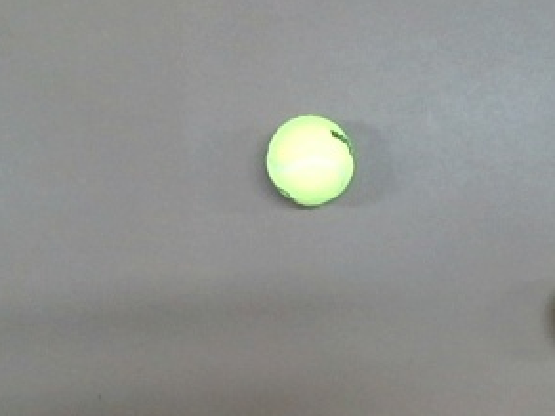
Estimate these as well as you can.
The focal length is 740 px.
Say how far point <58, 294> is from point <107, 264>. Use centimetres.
~5.1 centimetres
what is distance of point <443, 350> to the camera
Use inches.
I'd say 23.9 inches.
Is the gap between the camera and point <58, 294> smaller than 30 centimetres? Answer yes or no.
no
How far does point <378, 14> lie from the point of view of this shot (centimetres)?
Looks like 60.4 centimetres.
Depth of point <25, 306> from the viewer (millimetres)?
Estimated at 649 millimetres.
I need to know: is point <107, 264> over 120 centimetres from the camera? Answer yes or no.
no
